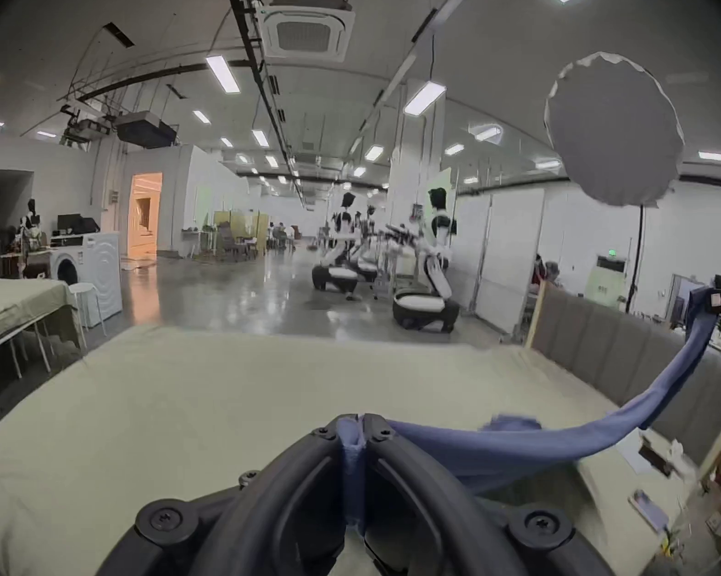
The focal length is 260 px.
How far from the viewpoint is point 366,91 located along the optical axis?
583.4 cm

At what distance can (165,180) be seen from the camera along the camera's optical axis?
17.835 ft

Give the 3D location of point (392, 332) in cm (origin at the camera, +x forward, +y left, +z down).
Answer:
(270.2, -33.6, 46.7)

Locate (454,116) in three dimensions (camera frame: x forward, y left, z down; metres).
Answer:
(6.461, -2.785, -5.189)

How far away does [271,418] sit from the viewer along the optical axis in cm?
53.6

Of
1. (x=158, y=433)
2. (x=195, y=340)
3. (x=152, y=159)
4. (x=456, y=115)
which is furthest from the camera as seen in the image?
(x=456, y=115)

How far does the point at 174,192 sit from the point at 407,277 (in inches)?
255.67

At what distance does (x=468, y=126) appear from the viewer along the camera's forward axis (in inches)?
266.07

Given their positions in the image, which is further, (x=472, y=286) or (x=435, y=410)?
(x=472, y=286)

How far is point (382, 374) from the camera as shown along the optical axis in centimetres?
83.5

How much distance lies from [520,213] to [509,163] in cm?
741.1

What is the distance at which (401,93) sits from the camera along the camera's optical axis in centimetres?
563.7

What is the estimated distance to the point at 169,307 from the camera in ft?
8.601

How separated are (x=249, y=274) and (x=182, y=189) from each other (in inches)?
136.47

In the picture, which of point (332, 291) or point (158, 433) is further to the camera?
point (332, 291)

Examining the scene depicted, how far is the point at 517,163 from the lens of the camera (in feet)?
25.502

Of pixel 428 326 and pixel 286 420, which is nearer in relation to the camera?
pixel 286 420

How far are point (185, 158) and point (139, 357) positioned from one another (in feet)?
23.698

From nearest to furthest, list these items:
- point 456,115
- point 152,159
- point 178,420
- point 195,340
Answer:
point 178,420 < point 195,340 < point 152,159 < point 456,115

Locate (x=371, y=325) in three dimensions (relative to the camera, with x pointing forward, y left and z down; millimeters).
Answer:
(2844, -124, 413)

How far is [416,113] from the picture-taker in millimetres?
4207

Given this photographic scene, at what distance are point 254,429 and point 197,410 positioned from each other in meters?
0.159

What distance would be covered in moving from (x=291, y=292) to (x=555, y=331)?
356.8 cm
